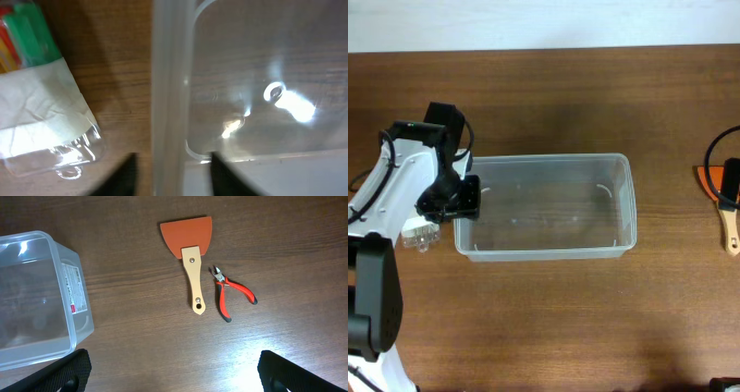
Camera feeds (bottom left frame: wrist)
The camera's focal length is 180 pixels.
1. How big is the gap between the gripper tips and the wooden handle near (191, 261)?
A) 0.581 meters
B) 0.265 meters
B)
